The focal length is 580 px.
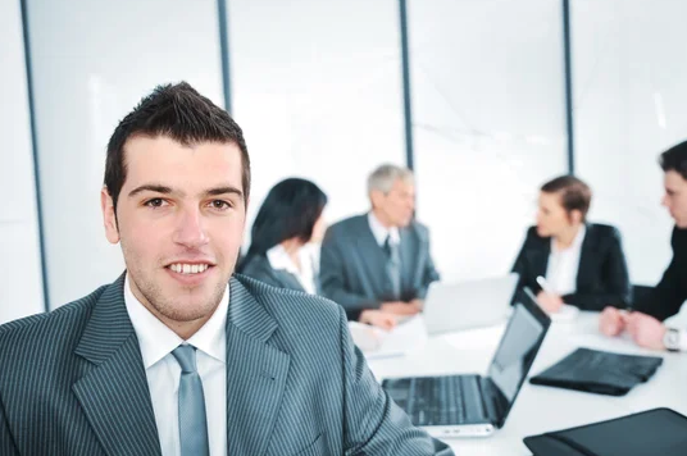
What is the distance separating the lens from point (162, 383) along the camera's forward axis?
1.13m

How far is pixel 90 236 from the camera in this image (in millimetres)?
4372

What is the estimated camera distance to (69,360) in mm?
1056

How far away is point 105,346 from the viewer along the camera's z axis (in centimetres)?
108

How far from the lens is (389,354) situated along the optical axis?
223 cm

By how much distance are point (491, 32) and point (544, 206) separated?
2.20 m

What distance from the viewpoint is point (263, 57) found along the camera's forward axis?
15.1ft

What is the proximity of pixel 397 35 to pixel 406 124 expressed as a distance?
73 cm

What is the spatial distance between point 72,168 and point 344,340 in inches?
149

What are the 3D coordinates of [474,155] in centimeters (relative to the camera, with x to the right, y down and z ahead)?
(113, -62, 502)

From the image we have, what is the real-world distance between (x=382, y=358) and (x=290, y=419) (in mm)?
1117

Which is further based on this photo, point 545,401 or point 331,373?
point 545,401

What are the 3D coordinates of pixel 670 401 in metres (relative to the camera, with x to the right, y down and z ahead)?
(0.92, 0.49, 1.63)

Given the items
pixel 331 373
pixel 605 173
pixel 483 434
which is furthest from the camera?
pixel 605 173

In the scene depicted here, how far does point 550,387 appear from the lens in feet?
5.90

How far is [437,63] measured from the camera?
16.1 ft

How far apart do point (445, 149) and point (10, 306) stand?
3.42 metres

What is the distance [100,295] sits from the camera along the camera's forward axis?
1.19 m

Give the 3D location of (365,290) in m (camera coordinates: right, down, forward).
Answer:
(0.14, 0.38, 3.58)

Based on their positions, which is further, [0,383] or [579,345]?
[579,345]

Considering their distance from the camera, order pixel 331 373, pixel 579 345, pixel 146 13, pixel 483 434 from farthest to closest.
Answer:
pixel 146 13 > pixel 579 345 > pixel 483 434 > pixel 331 373

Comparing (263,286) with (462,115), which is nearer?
(263,286)

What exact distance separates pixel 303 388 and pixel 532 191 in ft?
14.4
